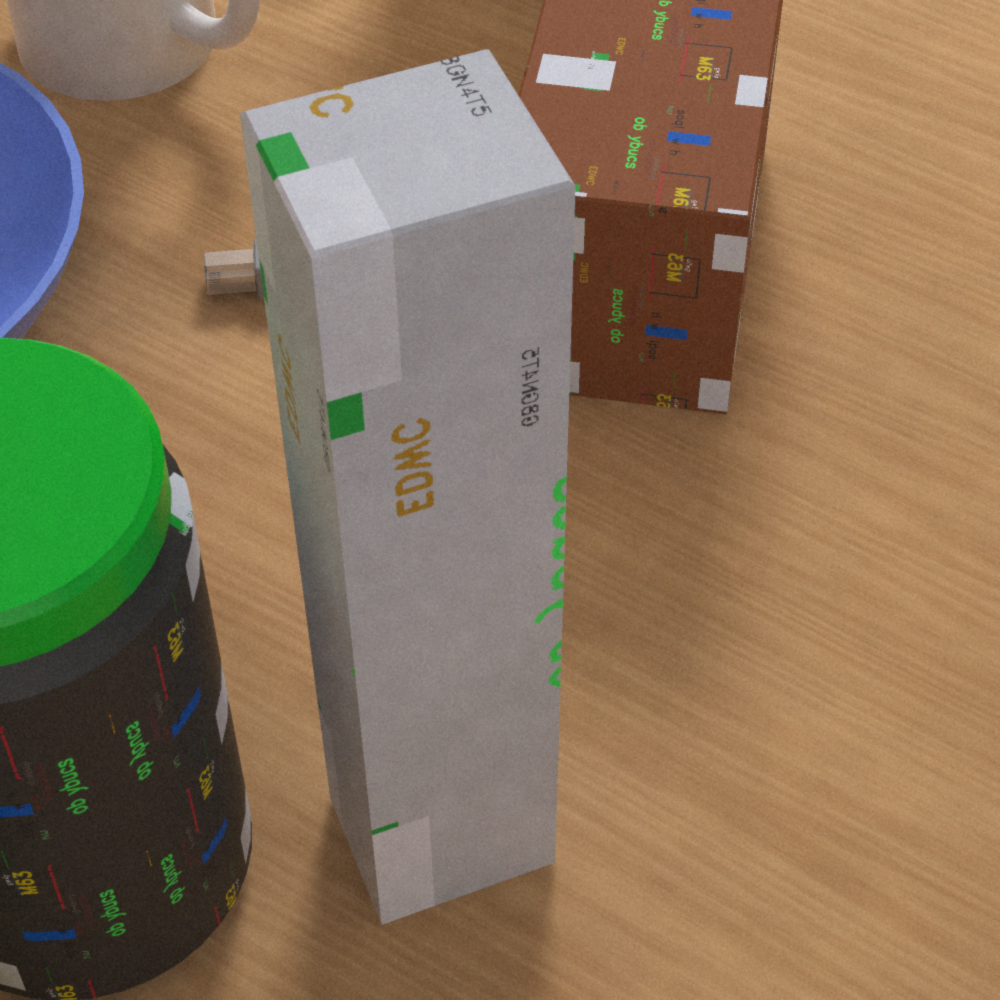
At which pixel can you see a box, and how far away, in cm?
[656, 183], 53.8 cm

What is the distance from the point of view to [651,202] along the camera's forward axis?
533mm

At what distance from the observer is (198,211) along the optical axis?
25.39 inches

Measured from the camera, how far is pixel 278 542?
0.560 meters

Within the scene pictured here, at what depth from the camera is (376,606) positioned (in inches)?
15.40

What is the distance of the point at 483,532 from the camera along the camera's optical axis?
1.270 feet

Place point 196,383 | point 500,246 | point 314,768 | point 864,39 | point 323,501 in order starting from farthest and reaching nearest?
point 864,39, point 196,383, point 314,768, point 323,501, point 500,246

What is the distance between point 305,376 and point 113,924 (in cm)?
15.4

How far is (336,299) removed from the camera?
32.7cm

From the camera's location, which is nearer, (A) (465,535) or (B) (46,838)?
(A) (465,535)

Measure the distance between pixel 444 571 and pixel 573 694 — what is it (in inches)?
5.66

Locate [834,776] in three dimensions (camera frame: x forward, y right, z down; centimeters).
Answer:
(51.1, 8.3, 6.9)

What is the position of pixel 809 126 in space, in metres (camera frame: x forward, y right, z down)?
(0.669, 0.101, -0.122)

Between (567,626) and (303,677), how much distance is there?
0.071m

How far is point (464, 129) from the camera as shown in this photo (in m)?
0.336

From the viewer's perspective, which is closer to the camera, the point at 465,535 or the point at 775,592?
the point at 465,535

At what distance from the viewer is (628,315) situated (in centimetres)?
56.4

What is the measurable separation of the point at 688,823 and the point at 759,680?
0.047m
